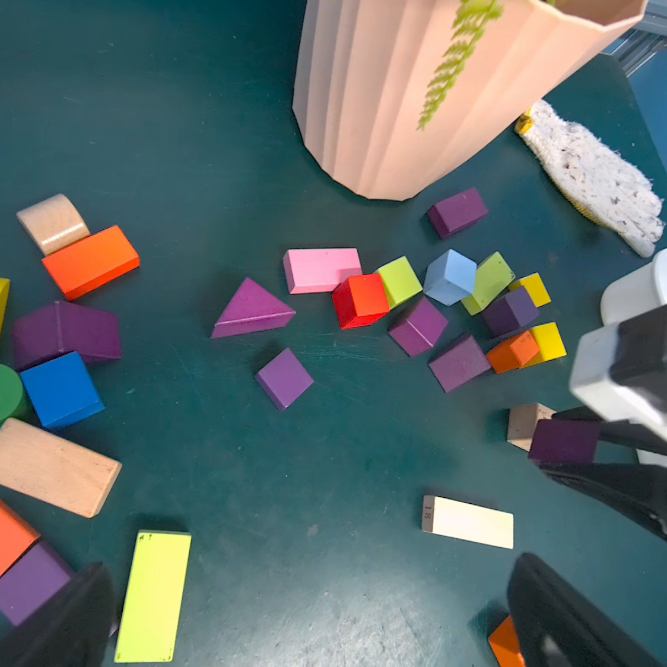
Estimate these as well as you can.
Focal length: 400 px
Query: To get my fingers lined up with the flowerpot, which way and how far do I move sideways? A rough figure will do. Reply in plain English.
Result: The left/right displacement of the flowerpot relative to the tool tip is 0.04 metres right.
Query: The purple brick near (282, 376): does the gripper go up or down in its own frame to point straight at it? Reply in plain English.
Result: To aim directly at the purple brick near (282, 376), the end effector must shift, in its own frame, down.
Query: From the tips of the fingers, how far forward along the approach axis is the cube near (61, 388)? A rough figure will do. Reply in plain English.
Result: The axial distance from the jaws to the cube near (61, 388) is 0.12 metres.
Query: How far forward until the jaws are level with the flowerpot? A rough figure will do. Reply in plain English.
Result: Ignoring sideways offset, the flowerpot is ahead of the fingertips along the gripper's axis by 0.21 metres.
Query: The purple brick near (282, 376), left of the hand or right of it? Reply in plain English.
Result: In the photo, the purple brick near (282, 376) is found to the left of the gripper.
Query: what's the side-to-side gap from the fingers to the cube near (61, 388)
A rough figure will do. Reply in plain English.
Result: Compared with the fingertips, the cube near (61, 388) sits off to the side by 0.13 metres left.
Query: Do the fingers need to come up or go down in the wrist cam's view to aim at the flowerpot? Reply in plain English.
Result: In the wrist camera image, pointing straight at the flowerpot requires the gripper to move up.
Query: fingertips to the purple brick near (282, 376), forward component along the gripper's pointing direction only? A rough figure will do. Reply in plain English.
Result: The along-axis distance from the fingertips to the purple brick near (282, 376) works out to 0.17 metres.
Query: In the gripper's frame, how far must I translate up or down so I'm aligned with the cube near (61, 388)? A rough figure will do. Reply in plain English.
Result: The up/down move of the end effector in its own frame that lines it up with the cube near (61, 388) is 0.03 metres down.
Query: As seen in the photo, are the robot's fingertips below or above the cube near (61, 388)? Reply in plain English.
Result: In the photo, the robot's fingertips are below the cube near (61, 388).
